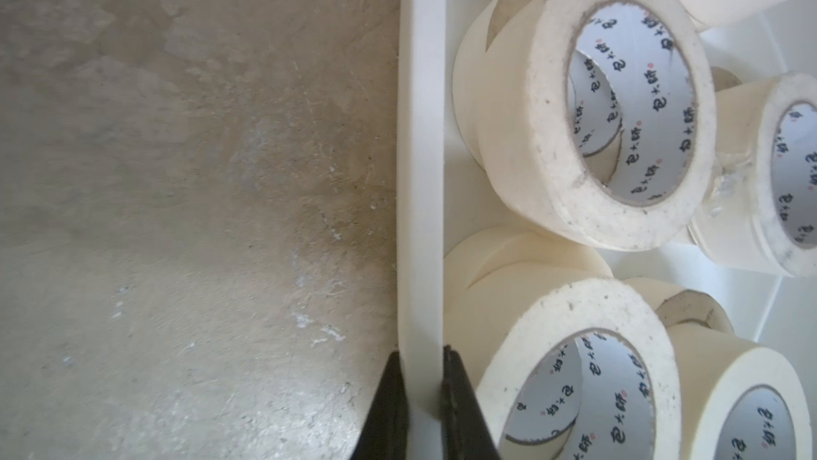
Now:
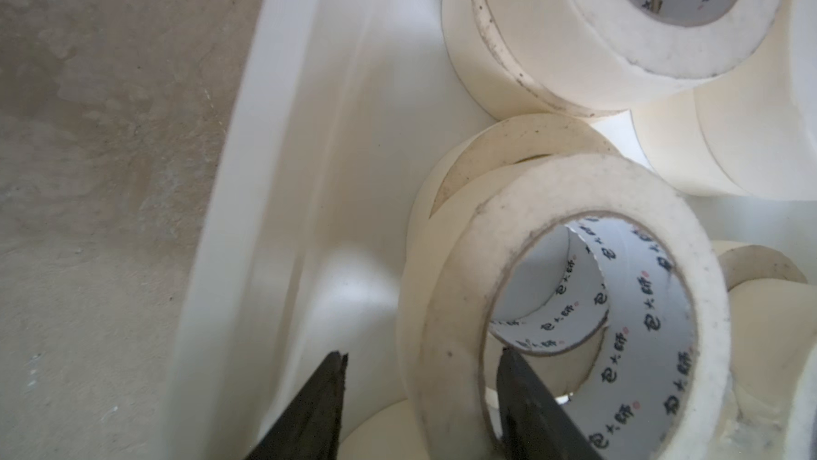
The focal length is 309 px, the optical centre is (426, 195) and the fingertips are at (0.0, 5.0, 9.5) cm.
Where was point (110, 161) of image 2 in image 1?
[207, 115]
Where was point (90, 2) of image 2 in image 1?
out of view
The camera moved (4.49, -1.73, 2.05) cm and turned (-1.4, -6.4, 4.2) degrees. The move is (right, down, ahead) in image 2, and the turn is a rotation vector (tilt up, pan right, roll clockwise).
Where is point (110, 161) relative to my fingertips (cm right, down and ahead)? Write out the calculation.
Same point in image 1: (207, 115)
Lens distortion: small
Without the rotation = (207, 115) rotated by (1.4, 6.4, -4.2) degrees = (249, 127)
Shift in x = 249 - 110 = 139 px
Pixels from centre = 249 - 426 = -177 px
Depth = (focal length · move right - pixels from centre · move ahead) / shift = (309 · 4.49 - (-177) · 2.05) / 139 = (1387.41 - (-362.85)) / 139 = 1750.26 / 139 = 12.6 cm
Right of the camera = (x - centre x) · depth / focal length = (110 - 426) · 12.6 / 309 = -12.9 cm
Down from the camera = (y - centre y) · depth / focal length = (161 - 195) · 12.6 / 309 = -1.4 cm
Offset = (right, down, depth) - fingertips = (-12.9, -1.4, 12.6) - (0.0, 5.0, 9.5) = (-12.9, -6.4, 3.1) cm
Between the fingers? no
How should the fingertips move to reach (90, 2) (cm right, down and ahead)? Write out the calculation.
Same point in image 1: out of view, so can't triangulate
Depth by eye ≈ 12.5 cm
Right of the camera ≈ -13.7 cm
Down from the camera ≈ -7.3 cm
Offset = (right, down, depth) - fingertips = (-13.7, -7.3, 12.5) - (0.0, 5.0, 9.5) = (-13.7, -12.3, 3.0) cm
Between the fingers? no
